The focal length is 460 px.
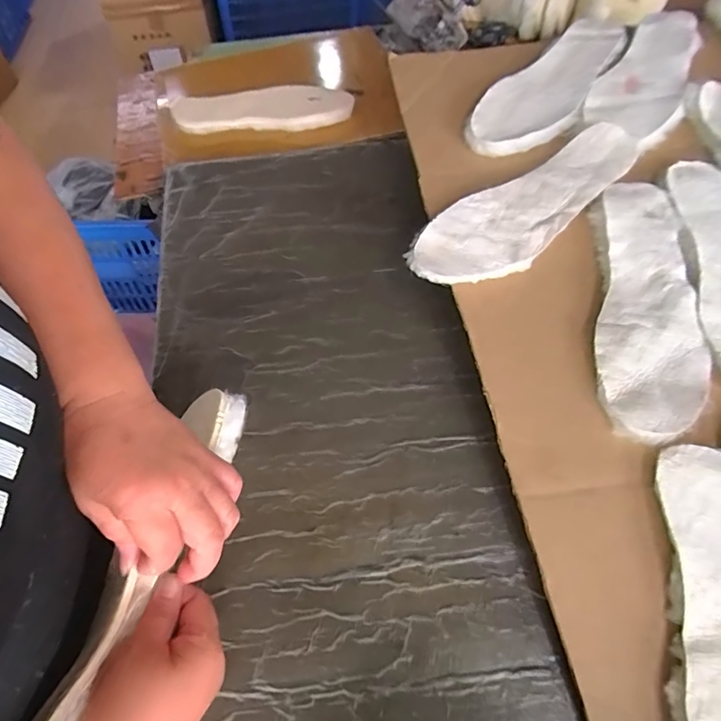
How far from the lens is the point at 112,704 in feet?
0.75

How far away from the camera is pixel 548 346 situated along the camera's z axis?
0.45 meters

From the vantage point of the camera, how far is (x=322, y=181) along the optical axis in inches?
24.94

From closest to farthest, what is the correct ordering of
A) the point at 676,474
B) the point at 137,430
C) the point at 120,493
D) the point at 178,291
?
the point at 120,493 < the point at 137,430 < the point at 676,474 < the point at 178,291

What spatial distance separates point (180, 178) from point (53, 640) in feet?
1.83

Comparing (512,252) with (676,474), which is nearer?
(676,474)

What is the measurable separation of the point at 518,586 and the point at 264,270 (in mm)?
411

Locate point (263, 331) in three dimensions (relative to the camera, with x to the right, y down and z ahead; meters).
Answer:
(-0.106, -0.030, 0.494)

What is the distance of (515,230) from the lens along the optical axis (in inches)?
19.34

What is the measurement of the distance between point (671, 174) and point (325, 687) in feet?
1.94

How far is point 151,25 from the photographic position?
199.0cm

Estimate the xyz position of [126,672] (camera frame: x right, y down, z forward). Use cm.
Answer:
(-12.9, 17.3, 24.1)

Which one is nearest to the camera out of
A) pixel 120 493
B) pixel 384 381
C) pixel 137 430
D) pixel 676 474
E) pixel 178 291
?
pixel 120 493

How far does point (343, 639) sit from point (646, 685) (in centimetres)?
20.8

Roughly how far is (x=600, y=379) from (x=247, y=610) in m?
0.35

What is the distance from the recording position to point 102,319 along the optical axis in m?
0.30

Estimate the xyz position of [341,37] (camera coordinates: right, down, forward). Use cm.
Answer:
(-4.1, -66.1, 97.6)

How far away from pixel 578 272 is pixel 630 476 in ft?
0.66

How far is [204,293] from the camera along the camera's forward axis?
1.694 ft

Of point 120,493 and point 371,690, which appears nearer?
point 120,493

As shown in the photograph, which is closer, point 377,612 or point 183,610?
point 183,610

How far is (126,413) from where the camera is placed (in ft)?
0.93

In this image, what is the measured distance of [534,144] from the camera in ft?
1.78
